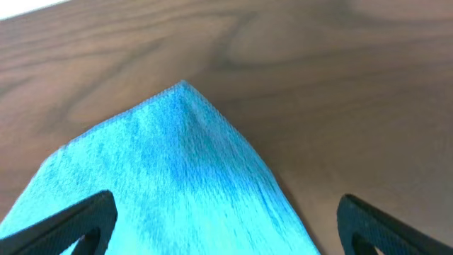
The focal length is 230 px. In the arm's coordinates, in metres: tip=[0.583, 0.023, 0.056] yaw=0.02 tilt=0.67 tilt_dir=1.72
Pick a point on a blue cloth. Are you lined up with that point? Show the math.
Blue cloth: pixel (186, 176)
Where the gripper would land if lowered straight down: (233, 199)
Offset right in the image ≈ -0.033 m
Offset up in the image ≈ 0.015 m
Image right, in the arm's axes = (cos(yaw), sin(yaw)) = (cos(0.02), sin(0.02)) = (1.000, 0.020)
Image up, in the arm's axes = (-sin(yaw), cos(yaw)) = (-0.020, 1.000)
Move = offset right × image right + offset up × image up = -0.033 × (1.000, 0.020) + 0.015 × (-0.020, 1.000) = (-0.033, 0.014) m
New position = tip + move = (0.583, 0.023) + (-0.033, 0.014) = (0.550, 0.037) m
Length of the move = √((-0.033)² + 0.014²) = 0.036 m
Lined up (within 0.02 m)? 0.036 ≥ 0.02, so no
